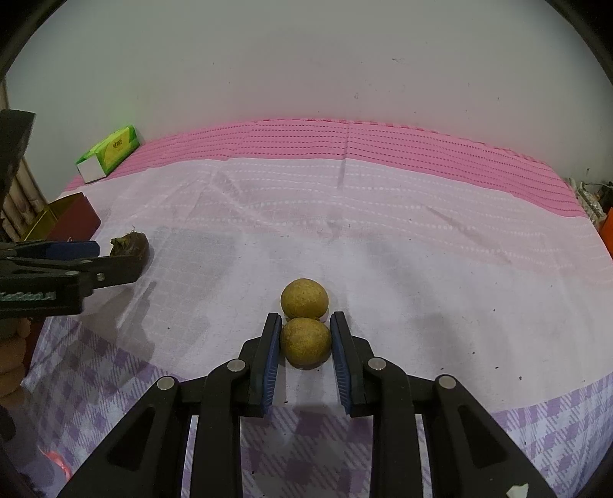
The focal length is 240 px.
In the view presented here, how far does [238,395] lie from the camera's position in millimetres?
67

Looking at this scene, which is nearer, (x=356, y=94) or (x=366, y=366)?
(x=366, y=366)

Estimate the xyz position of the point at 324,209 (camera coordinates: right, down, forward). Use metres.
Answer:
(0.016, -0.042, 0.190)

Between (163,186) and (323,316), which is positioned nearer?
(323,316)

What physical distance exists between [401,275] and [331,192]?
0.102 m

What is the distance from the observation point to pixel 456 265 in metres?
0.146

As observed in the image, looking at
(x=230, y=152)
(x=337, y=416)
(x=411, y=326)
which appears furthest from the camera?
(x=230, y=152)

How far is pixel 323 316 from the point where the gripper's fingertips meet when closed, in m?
0.010

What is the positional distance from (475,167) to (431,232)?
18.8 cm

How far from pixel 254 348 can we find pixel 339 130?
0.321 meters

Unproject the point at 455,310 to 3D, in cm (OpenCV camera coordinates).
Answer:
(9.4, 3.2, 12.4)

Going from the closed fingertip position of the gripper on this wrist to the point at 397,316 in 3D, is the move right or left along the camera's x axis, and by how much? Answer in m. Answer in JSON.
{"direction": "right", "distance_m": 0.052}

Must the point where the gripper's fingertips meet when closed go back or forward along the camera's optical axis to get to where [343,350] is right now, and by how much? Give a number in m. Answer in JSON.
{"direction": "back", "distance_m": 0.041}

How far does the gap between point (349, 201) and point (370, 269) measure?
7.4cm

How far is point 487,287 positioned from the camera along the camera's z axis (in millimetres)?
132

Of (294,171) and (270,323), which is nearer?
(270,323)

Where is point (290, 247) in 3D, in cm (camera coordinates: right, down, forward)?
(-1.0, -0.9, 16.6)

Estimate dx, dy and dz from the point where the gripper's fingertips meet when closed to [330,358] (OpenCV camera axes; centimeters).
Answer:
(1.2, 1.4, -1.5)

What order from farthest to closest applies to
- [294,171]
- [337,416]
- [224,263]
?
1. [294,171]
2. [224,263]
3. [337,416]

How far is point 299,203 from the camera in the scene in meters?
0.197

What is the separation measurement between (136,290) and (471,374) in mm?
234

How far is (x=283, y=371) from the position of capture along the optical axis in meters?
0.112

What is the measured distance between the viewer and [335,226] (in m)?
0.176

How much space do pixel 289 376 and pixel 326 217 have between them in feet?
0.396

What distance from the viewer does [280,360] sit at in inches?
4.54

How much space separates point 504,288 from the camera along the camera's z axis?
0.129 m

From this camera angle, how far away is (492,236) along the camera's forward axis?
16.2cm
